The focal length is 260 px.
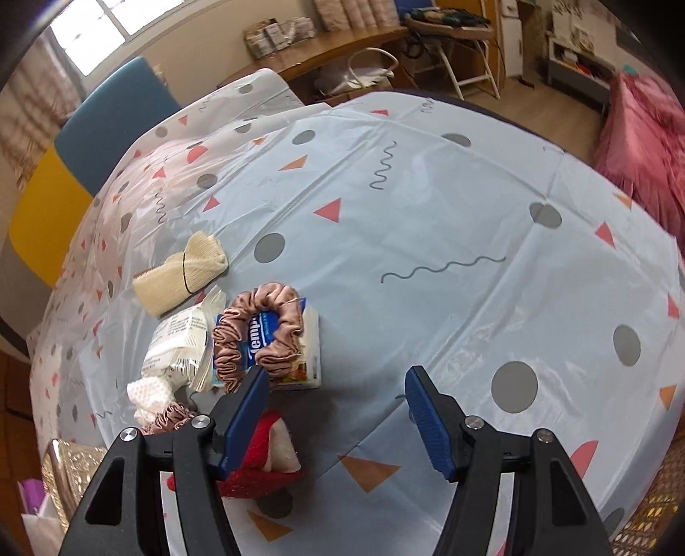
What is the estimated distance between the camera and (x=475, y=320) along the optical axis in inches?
5.79

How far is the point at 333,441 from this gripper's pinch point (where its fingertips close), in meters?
0.053

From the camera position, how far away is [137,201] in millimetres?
279

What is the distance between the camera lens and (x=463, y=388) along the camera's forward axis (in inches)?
5.26

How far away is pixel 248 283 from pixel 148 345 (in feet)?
0.477

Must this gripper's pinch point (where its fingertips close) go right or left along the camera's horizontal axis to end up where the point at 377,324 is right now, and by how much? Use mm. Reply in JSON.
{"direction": "right", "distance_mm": 25}

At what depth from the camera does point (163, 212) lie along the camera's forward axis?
0.898ft

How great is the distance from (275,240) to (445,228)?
0.143m

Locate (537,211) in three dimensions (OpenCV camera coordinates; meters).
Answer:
(0.163, -0.071, 0.158)

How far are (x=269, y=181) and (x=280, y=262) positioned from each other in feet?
0.390

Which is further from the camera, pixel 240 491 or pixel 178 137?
pixel 178 137

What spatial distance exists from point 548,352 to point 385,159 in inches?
8.51

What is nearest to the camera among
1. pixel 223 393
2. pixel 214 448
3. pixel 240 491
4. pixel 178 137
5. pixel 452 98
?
pixel 214 448

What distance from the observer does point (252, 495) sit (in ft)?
0.387

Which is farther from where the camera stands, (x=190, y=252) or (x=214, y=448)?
(x=190, y=252)

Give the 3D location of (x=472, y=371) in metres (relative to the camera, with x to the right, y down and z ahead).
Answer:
(0.081, 0.043, 0.136)

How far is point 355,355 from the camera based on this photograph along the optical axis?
6.44 inches

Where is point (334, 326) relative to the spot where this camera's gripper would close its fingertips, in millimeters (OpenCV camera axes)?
(-3, -18, 47)

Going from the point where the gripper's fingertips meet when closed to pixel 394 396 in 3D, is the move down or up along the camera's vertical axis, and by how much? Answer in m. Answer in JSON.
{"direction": "down", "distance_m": 0.022}

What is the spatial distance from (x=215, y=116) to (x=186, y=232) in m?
0.354

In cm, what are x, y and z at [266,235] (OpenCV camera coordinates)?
(-6.5, -5.8, 23.3)

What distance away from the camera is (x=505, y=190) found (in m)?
0.175

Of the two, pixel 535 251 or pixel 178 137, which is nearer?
pixel 535 251

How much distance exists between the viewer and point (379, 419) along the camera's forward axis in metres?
0.142

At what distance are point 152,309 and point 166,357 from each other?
90 millimetres

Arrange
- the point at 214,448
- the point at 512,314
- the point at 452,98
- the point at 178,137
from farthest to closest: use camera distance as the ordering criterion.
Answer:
the point at 178,137 → the point at 452,98 → the point at 512,314 → the point at 214,448

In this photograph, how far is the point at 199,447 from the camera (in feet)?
0.203
